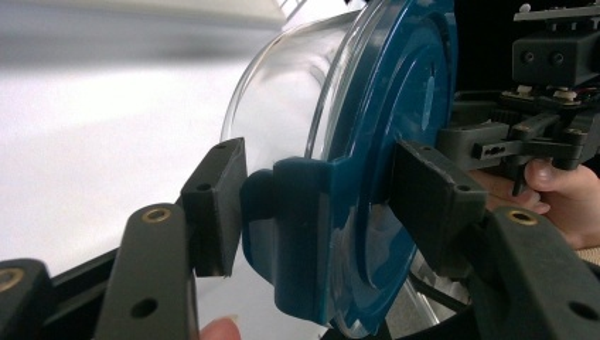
### Let me know the depth of pixel (331, 172). Measure in inches. Roughly is fine. Answer in JSON.
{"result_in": 3}

### Give me the direct distance from pixel (529, 43) to pixel (331, 172). Measure in inches. Roughly is fine. Answer in JSON.
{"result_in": 8}

### Which of these two is further from the camera: pixel (381, 197), pixel (529, 43)? Answer in JSON.
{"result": "pixel (529, 43)"}

